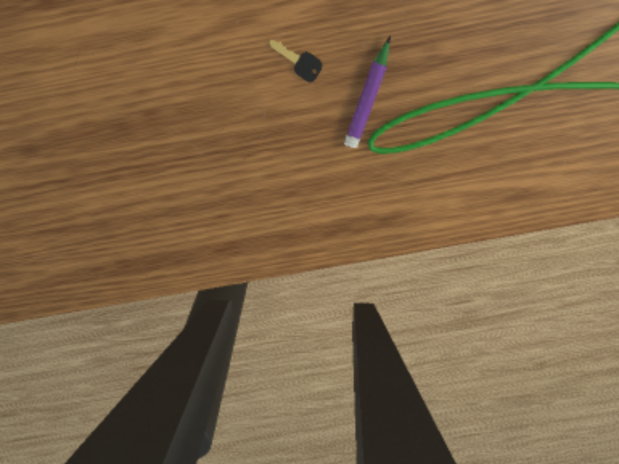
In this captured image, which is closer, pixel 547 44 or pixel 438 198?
pixel 547 44

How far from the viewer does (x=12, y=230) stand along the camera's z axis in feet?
1.482

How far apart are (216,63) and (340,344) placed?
119.5cm

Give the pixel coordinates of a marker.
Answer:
(367, 97)

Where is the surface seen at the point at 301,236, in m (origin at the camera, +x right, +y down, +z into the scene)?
(-0.007, 0.006, 0.451)

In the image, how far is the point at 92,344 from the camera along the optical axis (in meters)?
1.437

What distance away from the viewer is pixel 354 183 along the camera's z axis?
42.3cm

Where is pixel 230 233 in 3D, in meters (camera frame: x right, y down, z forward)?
(-0.079, 0.003, 0.450)

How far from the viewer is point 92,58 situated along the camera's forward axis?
376mm

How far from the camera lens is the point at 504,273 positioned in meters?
1.295

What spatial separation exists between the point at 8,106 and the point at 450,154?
38.9 centimetres

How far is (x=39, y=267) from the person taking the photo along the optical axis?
0.472 metres

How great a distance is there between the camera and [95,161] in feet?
1.367

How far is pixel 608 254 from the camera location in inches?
49.52

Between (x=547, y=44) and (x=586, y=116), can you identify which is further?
(x=586, y=116)

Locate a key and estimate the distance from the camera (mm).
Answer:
(301, 61), 370 mm

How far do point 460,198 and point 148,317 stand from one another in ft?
3.915

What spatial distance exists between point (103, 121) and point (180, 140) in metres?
0.065
